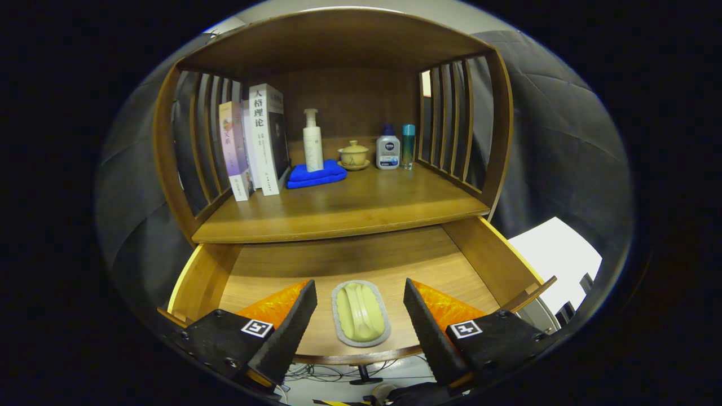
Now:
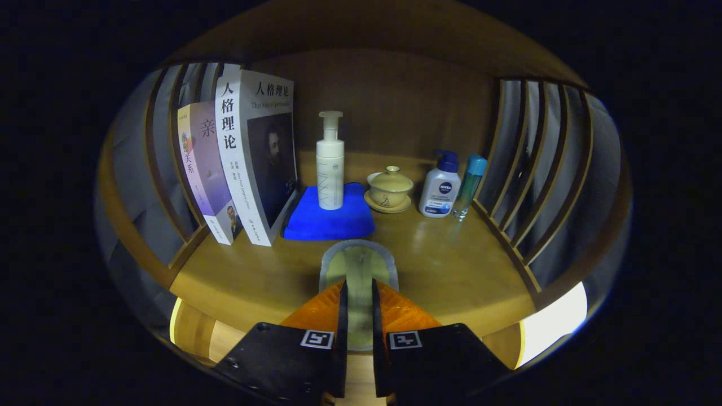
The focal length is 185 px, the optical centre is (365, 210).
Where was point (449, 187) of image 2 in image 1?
[392, 145]
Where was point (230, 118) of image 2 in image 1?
[260, 109]
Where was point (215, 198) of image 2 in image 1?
[240, 163]
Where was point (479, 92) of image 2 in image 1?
[405, 84]
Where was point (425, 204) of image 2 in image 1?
[379, 160]
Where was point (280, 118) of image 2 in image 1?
[279, 116]
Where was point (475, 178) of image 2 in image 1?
[410, 138]
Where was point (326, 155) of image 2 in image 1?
[310, 135]
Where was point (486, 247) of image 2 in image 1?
[431, 179]
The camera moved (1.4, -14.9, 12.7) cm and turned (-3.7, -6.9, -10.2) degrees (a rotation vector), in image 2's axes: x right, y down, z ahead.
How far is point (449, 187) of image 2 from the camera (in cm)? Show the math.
In image 1: (392, 145)
Lens distortion: too large to triangulate
Estimated depth ≈ 28.2 cm
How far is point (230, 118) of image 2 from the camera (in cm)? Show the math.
In image 1: (260, 109)
Lens distortion: too large to triangulate
Estimated depth ≈ 12.3 cm
